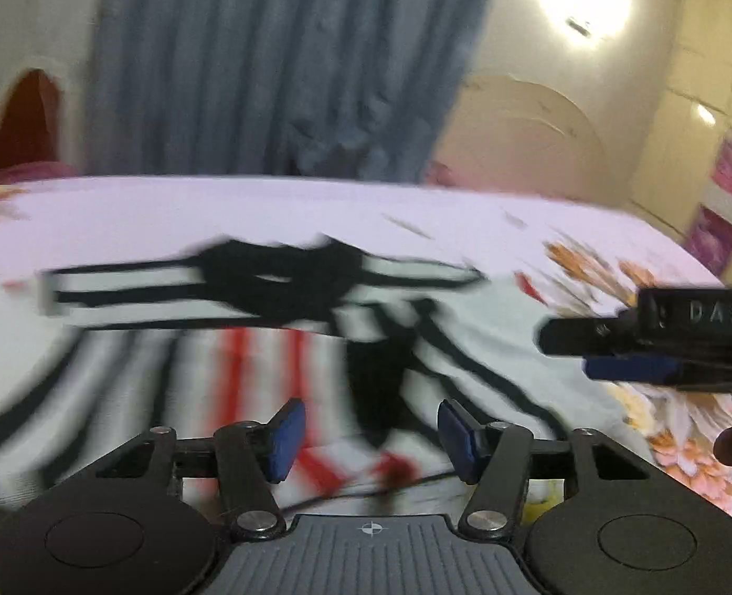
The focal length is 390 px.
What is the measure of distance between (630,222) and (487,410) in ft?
2.959

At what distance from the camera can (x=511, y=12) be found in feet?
4.902

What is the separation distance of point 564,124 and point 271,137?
169.4 centimetres

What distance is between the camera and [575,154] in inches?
83.07

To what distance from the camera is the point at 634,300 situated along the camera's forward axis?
0.478m

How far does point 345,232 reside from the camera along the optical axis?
43.2cm

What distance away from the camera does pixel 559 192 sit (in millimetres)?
2224

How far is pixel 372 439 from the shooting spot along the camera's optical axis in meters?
0.202

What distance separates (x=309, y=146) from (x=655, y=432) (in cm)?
150.6

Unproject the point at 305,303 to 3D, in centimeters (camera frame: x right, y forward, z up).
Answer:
(-4.6, 29.7, -0.4)

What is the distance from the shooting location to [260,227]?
0.399m

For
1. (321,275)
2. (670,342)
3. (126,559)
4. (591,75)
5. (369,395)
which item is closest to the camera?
(126,559)

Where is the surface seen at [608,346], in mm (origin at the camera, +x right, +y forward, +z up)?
(108, 150, -21)

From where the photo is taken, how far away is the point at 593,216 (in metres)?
0.780

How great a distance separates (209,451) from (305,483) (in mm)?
99

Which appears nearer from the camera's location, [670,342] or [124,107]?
[670,342]

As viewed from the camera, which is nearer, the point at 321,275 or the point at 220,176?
the point at 321,275

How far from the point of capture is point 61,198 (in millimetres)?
364

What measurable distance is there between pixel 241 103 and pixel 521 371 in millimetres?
1458

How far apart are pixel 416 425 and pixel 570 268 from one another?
16.42 inches

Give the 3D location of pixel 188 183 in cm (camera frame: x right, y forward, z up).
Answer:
(-23.4, 46.4, 15.2)

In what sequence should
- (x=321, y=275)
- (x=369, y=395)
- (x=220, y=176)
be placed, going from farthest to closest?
(x=220, y=176)
(x=321, y=275)
(x=369, y=395)

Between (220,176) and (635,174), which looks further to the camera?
(635,174)
